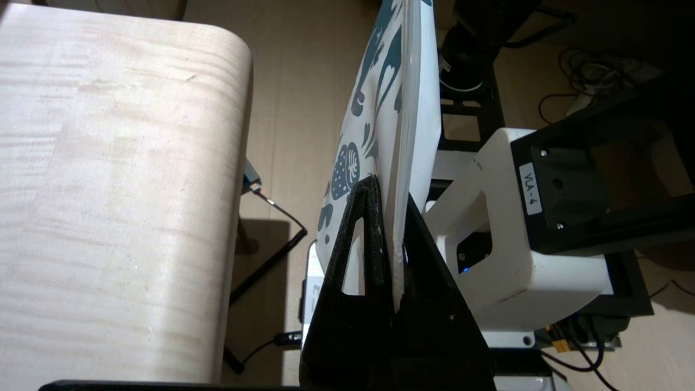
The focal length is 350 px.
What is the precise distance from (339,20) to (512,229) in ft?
4.649

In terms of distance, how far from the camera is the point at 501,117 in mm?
581

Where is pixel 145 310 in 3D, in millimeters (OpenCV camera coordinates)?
(-135, 73, 236)

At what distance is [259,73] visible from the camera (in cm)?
127.0

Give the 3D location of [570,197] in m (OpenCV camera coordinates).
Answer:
(0.156, -0.003, 0.245)

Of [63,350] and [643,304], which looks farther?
[643,304]

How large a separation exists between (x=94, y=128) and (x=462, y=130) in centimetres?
49.5

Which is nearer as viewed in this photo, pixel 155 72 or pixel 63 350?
pixel 63 350

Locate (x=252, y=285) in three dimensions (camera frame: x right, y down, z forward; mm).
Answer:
(-263, 233, 981)

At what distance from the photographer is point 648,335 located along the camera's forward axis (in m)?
1.115

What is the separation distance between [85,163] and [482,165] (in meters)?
0.332

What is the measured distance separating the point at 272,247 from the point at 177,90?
76.3 cm

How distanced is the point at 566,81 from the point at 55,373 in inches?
71.69

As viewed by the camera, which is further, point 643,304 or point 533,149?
point 643,304

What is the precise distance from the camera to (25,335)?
21.9 cm

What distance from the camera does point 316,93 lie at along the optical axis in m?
1.282

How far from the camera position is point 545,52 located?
1.556m

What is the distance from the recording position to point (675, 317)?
45.57 inches

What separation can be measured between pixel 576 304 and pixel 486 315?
80 mm

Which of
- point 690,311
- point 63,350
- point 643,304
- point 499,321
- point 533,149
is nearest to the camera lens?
point 63,350

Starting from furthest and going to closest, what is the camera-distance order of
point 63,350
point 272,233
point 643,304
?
point 272,233, point 643,304, point 63,350

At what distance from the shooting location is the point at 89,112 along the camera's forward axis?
0.288m

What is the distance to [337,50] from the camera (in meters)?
1.383
